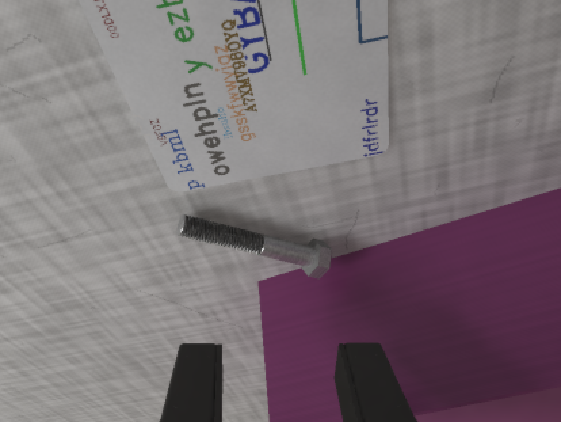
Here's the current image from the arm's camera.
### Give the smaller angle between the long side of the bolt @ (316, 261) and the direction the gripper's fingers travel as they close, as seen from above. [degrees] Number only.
25

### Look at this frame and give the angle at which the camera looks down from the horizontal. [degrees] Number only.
40

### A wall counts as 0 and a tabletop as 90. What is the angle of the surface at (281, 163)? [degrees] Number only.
90

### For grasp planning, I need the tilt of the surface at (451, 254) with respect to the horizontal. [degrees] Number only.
90

